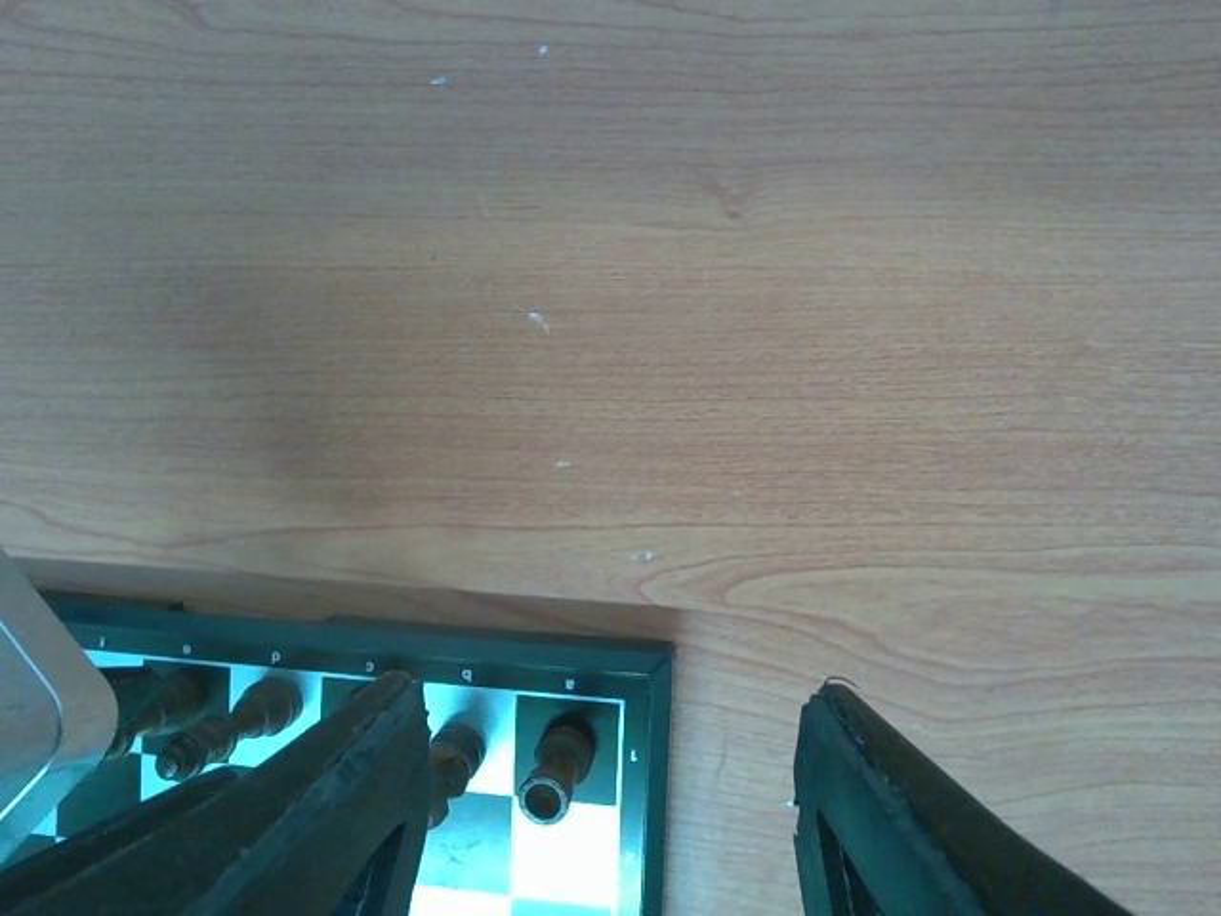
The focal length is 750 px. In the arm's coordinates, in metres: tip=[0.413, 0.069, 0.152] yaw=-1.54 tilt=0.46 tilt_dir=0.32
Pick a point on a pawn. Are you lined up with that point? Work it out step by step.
Pawn: pixel (269, 707)
Going straight down, the gripper lands at: (684, 563)
Gap right in the image ≈ -0.122 m
Gap up in the image ≈ -0.043 m
Image right, in the arm's axes = (cos(yaw), sin(yaw)) = (cos(-1.54), sin(-1.54)) = (0.031, -1.000)
Image up, in the arm's axes = (-sin(yaw), cos(yaw)) = (1.000, 0.031)
Move = gap right × image right + gap up × image up = -0.122 × (0.031, -1.000) + (-0.043) × (1.000, 0.031) = (-0.047, 0.121) m
New position = tip + move = (0.413, 0.069) + (-0.047, 0.121) = (0.366, 0.190) m
Length of the move = √((-0.047)² + 0.121²) = 0.130 m
Lined up (within 0.02 m)? 0.130 ≥ 0.02, so no
